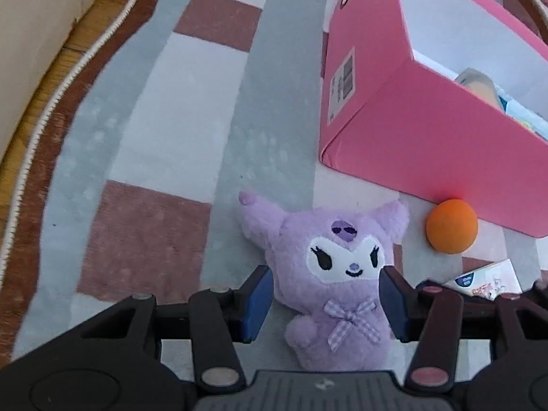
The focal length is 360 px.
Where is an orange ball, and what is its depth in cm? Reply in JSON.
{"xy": [452, 222], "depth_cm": 24.8}
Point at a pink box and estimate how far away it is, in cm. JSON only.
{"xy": [378, 103], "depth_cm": 19.5}
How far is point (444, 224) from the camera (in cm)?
25.0
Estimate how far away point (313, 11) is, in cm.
33.6
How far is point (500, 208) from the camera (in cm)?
29.3
